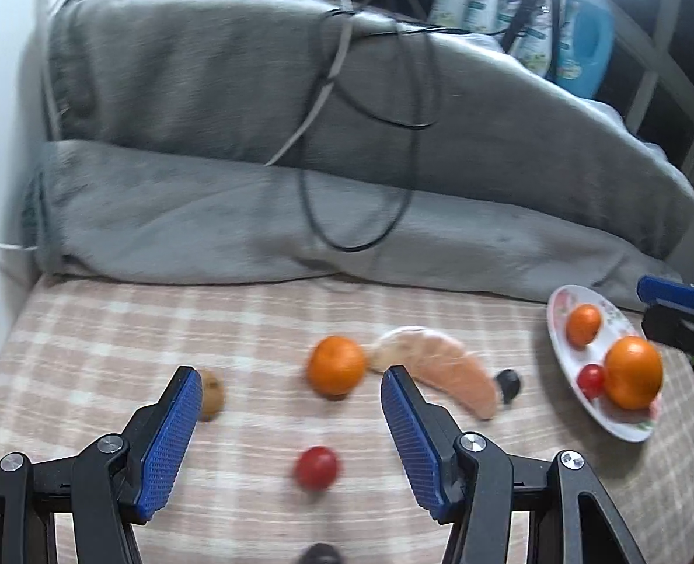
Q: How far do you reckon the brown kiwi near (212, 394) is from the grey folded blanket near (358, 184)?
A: They're about 189 millimeters apart.
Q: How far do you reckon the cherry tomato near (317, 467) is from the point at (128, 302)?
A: They're about 176 millimeters apart.
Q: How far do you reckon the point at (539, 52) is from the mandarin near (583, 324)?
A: They're about 585 millimeters apart.
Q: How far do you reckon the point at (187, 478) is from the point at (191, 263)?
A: They're about 152 millimeters apart.
